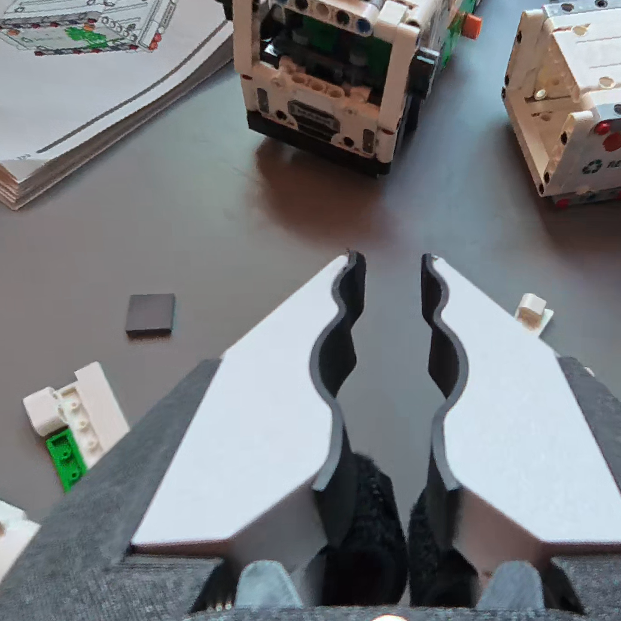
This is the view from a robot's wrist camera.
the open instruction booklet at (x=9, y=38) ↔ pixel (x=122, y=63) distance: 2.2 inches
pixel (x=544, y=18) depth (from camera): 7.8 inches
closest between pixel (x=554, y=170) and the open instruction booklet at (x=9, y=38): pixel (x=554, y=170)
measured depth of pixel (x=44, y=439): 7.2 inches
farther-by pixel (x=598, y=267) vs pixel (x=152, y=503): 5.1 inches
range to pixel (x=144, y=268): 8.4 inches
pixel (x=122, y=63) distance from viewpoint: 10.2 inches
